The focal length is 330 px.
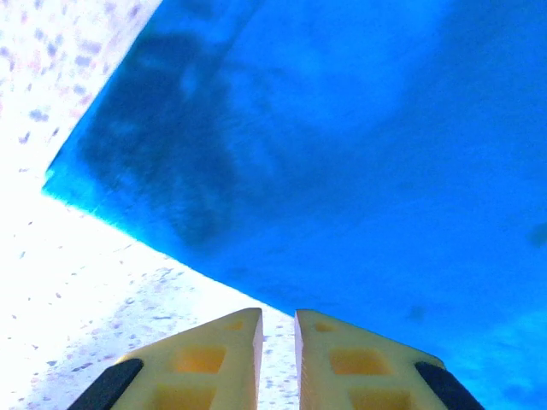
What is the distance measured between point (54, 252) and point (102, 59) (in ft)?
0.200

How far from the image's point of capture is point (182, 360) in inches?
2.72

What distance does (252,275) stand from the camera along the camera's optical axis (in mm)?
125

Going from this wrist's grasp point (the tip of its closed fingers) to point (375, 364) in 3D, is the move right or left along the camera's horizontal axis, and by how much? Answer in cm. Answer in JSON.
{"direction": "right", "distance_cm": 2.0}

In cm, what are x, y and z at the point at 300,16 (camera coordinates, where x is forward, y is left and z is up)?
(9.5, -0.8, 5.4)

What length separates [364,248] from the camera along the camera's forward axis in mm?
133

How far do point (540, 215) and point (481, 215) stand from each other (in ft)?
0.125

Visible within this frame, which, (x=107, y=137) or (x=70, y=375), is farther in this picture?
(x=70, y=375)

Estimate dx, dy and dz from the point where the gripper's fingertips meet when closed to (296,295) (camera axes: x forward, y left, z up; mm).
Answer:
(40, -8, -2)

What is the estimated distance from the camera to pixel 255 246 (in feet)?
0.396

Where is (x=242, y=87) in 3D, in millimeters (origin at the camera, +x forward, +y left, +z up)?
(98, 9, 34)

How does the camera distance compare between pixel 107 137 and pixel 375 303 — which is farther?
pixel 375 303

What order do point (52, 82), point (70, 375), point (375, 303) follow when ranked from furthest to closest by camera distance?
point (375, 303)
point (70, 375)
point (52, 82)

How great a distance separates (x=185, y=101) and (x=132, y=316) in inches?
3.14

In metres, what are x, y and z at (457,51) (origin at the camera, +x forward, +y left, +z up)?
(0.115, -0.064, 0.053)

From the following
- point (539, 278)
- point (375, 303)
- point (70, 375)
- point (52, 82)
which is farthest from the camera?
point (539, 278)

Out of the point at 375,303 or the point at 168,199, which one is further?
the point at 375,303

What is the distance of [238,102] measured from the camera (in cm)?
9.9

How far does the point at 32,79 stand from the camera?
3.34 inches

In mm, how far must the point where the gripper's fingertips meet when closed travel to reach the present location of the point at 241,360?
31

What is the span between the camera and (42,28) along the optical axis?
8.1 cm

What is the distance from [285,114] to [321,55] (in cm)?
2.1

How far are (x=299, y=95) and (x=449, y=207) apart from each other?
82mm

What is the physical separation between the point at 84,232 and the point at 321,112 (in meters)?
0.085

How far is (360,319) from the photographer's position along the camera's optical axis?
147mm

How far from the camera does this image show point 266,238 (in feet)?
0.396

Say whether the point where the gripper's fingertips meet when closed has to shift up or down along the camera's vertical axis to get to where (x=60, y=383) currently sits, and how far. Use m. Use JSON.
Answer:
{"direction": "down", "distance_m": 0.032}
